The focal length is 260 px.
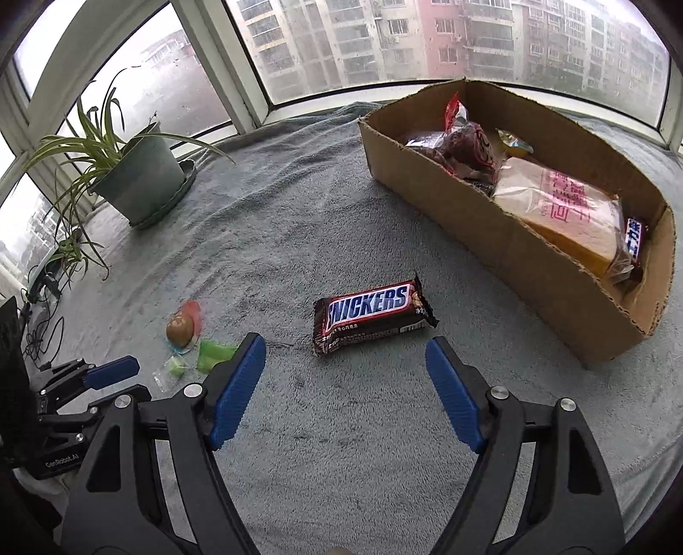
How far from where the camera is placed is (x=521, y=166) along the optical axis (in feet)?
0.521

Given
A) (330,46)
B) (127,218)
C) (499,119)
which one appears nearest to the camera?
(499,119)

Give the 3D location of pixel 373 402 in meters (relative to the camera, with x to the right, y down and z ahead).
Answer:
(0.018, 0.076, 0.137)

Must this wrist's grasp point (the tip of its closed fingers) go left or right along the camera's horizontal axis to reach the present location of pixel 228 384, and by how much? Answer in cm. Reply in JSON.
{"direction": "left", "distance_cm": 3.9}

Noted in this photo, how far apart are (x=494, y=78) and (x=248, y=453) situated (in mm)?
521

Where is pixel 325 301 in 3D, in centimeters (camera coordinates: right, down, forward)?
(-1.1, 2.1, 17.0)

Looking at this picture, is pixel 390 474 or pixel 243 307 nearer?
pixel 390 474

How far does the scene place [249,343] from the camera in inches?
3.89

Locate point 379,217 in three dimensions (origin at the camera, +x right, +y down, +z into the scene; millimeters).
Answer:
(30, -42, 210)

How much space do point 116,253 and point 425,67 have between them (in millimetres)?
566

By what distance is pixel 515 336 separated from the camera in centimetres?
13.4

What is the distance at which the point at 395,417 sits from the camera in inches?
5.11

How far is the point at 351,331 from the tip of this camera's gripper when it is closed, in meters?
0.020

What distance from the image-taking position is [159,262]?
258 millimetres

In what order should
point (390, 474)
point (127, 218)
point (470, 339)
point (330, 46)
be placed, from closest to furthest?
point (390, 474) → point (470, 339) → point (330, 46) → point (127, 218)

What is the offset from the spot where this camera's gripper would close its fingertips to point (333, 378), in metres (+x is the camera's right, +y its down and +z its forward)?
(-0.007, 0.029, 0.022)

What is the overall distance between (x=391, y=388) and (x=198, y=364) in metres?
0.146

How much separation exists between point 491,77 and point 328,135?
274 mm

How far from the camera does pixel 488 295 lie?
0.153 meters

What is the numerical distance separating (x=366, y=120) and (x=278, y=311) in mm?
166

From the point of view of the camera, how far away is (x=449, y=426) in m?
0.119

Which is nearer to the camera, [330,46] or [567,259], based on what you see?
[567,259]

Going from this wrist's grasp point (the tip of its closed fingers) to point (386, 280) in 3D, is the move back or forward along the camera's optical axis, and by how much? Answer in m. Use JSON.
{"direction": "forward", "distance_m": 0.049}

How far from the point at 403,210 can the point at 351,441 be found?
0.567ft

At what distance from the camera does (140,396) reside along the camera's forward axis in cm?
12.6

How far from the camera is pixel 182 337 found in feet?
0.601

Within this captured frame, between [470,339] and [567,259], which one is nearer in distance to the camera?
[567,259]
